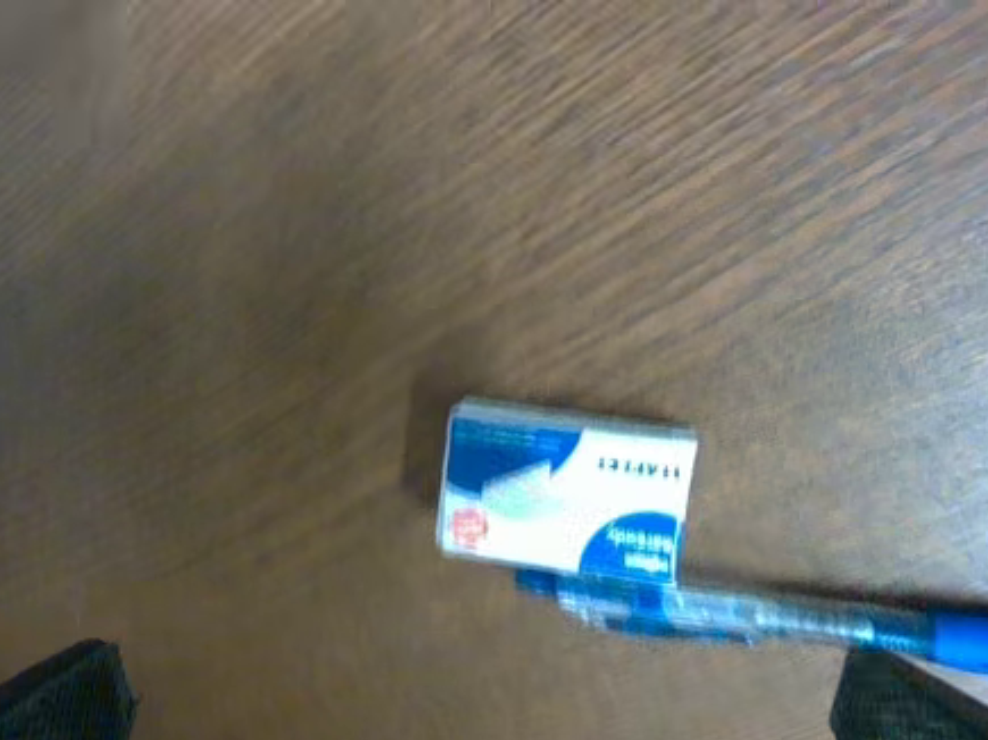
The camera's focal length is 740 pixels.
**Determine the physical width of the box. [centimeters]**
3.4 centimetres.

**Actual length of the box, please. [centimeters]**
5.1 centimetres.

